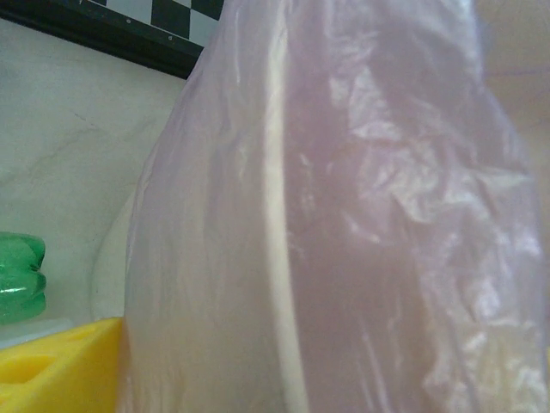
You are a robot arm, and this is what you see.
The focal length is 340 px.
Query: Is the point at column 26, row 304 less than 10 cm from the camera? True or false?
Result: false
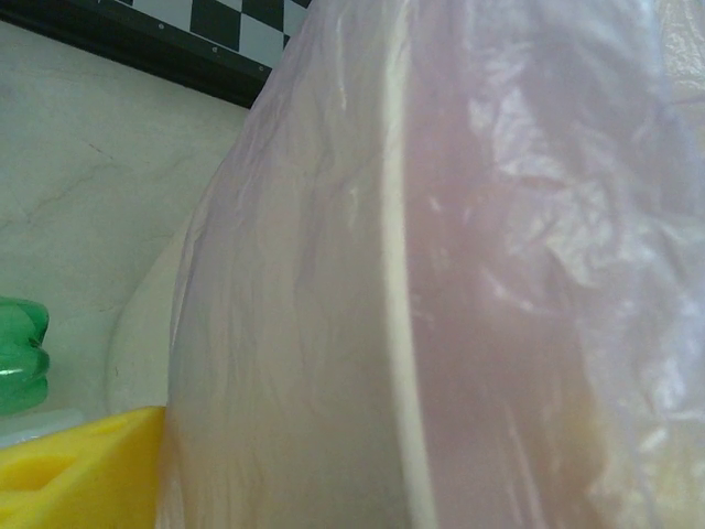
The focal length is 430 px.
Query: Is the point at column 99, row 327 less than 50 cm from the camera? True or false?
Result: true
